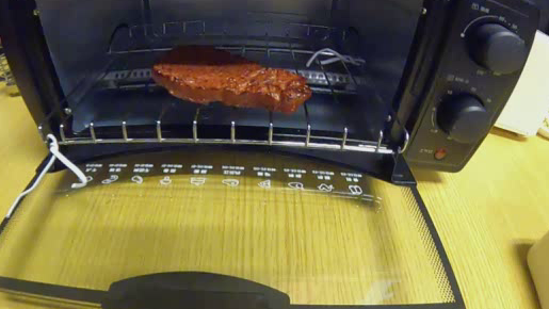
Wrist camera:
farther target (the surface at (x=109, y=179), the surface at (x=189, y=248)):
the surface at (x=109, y=179)
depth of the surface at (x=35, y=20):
6.5 in
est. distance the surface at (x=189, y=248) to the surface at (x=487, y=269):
7.8 in
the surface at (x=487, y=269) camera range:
7.7 in
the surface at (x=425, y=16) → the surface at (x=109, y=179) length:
9.4 in
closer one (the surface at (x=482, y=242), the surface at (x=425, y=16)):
the surface at (x=425, y=16)
